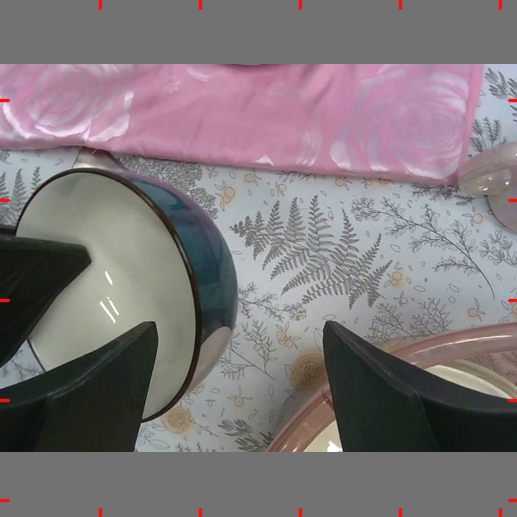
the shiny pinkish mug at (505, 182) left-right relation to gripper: right
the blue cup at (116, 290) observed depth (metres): 0.20
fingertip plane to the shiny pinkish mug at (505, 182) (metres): 0.17
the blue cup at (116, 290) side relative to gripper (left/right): left
